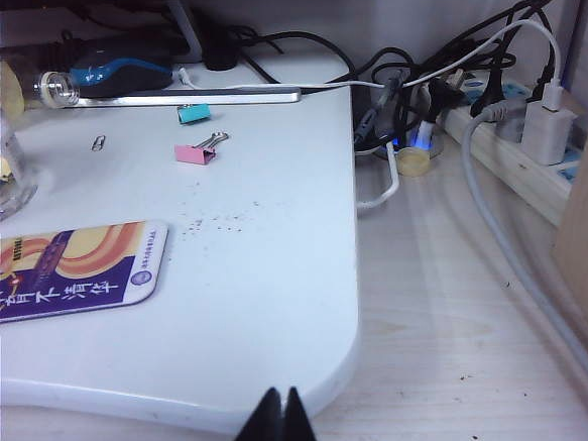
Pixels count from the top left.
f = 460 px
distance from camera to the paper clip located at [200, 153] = 34.5 cm.
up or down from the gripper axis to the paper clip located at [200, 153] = Down.
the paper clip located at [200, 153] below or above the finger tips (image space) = Above.
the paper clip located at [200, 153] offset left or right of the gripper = Left: 9.3 cm.
